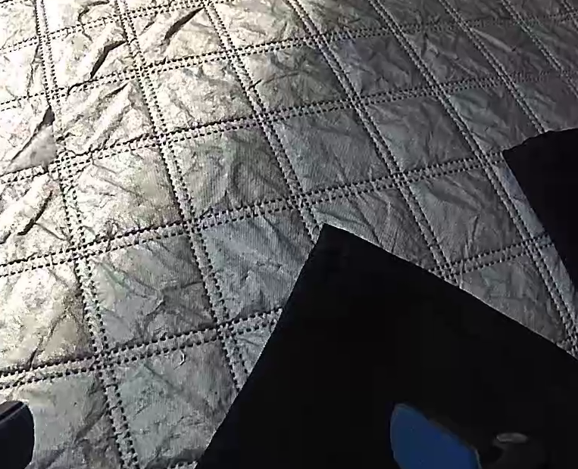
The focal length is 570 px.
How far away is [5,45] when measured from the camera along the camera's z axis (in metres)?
0.296

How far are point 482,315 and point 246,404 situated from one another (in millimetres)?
110

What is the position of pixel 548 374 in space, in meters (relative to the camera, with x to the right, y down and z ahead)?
(0.114, 0.058, 0.221)

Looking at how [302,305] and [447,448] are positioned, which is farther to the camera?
[302,305]

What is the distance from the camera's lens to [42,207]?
0.243m

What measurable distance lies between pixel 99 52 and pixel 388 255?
192 mm

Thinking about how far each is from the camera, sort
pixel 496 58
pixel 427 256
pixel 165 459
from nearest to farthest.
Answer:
1. pixel 165 459
2. pixel 427 256
3. pixel 496 58

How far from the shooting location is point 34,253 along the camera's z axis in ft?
0.760

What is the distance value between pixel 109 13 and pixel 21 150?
0.112 metres

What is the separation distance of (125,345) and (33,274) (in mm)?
53

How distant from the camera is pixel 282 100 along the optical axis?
0.287 metres

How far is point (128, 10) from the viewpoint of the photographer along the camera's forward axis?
314mm

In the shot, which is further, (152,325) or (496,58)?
(496,58)

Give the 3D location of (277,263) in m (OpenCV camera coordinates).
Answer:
(-0.005, 0.012, 0.240)

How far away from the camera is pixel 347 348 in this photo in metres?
0.224

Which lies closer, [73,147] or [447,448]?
[447,448]

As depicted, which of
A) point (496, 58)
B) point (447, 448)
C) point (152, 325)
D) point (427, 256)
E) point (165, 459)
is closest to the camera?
point (447, 448)

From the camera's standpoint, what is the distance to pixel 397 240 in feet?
0.824

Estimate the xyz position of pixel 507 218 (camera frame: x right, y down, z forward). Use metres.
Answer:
(0.109, -0.009, 0.267)

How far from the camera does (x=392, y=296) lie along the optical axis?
0.238m

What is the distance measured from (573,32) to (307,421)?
330 mm

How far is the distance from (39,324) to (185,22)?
7.67 inches

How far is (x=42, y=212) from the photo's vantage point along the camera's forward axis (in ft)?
0.795
